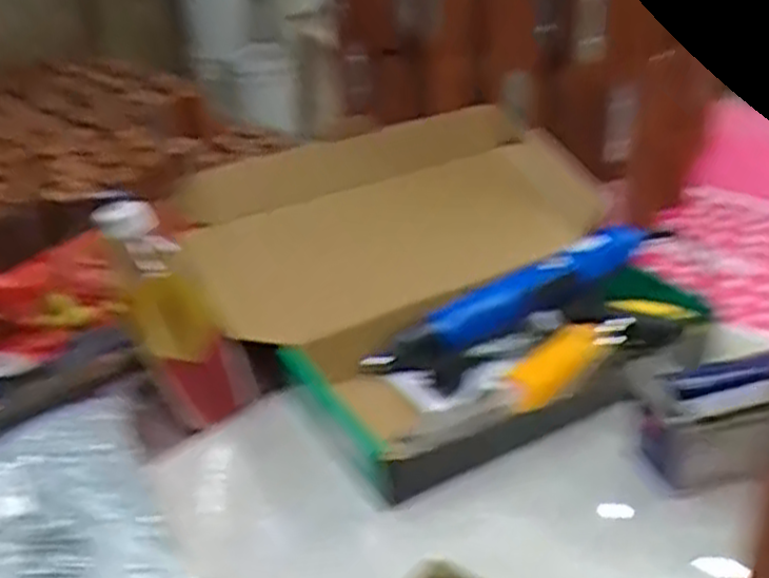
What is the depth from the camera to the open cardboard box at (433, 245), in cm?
70.2
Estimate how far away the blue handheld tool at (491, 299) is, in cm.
67.4
